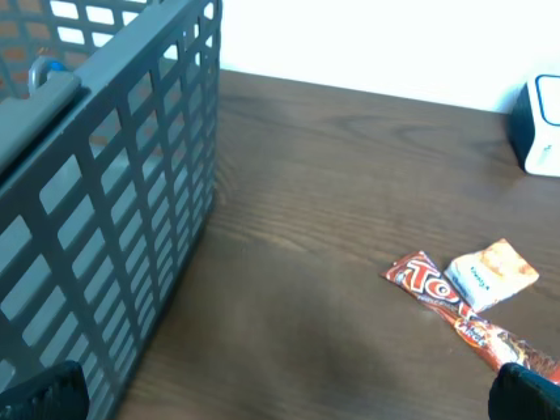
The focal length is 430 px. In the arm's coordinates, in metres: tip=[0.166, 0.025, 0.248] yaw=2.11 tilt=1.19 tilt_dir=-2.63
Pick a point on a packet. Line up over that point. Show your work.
Packet: at (490, 274)
Spot straight below the gripper: below the image
Offset right in the image ≈ 0.212 m
Offset up in the image ≈ 0.206 m
Image right, in the arm's axes = (cos(yaw), sin(yaw)) = (cos(2.11), sin(2.11)) = (-0.513, 0.858)
Image up, in the arm's axes = (-sin(yaw), cos(yaw)) = (-0.858, -0.513)
Move = offset right × image right + offset up × image up = 0.212 × (-0.513, 0.858) + 0.206 × (-0.858, -0.513) = (-0.286, 0.076) m
Target = tip + move = (0.166, 0.025) + (-0.286, 0.076) = (-0.120, 0.101) m
Length of the move = √((-0.286)² + 0.076²) = 0.296 m
Lined up to begin with (within 0.02 m)? 0.296 ≥ 0.02, so no
